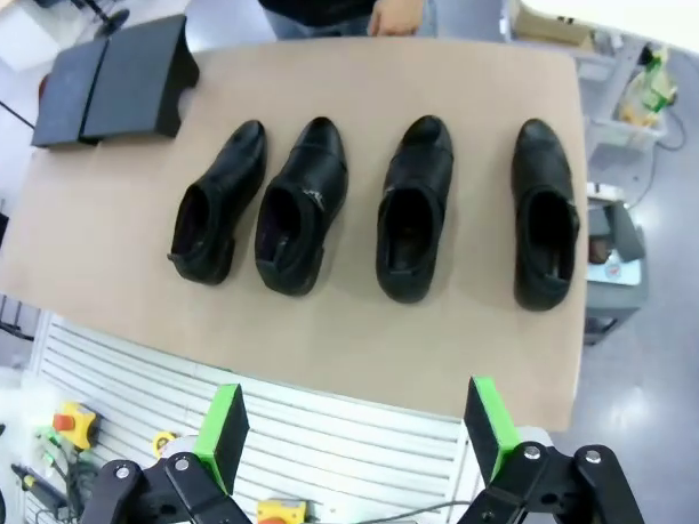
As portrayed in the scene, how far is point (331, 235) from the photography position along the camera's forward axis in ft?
1.894

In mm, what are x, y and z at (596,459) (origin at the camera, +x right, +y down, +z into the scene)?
(66, 52, 87)

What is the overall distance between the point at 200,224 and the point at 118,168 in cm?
32.9

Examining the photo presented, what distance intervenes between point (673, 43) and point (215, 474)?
972 mm

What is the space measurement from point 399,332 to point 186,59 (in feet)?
2.046

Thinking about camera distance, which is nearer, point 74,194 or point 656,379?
point 74,194

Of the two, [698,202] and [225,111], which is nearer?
[225,111]

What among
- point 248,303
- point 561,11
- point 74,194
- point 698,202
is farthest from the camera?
point 698,202

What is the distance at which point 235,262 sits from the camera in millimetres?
599

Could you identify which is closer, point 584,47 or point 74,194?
point 74,194

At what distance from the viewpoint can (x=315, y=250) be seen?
0.521 meters

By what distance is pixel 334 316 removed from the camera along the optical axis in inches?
21.41

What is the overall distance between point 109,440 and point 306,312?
0.559 meters

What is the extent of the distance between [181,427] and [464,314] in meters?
0.547

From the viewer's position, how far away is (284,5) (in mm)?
726

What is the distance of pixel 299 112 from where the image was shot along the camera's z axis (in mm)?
651

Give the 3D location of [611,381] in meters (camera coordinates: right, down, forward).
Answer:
(0.915, 0.414, 1.204)

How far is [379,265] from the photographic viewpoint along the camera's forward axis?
1.557 ft

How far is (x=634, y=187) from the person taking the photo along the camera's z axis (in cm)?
135.7

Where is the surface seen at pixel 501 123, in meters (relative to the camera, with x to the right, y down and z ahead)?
(0.228, -0.208, 0.570)

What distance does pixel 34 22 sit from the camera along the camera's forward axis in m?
2.064

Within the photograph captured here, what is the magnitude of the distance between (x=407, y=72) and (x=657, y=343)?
1320 mm

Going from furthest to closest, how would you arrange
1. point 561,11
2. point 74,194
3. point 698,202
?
point 698,202
point 74,194
point 561,11
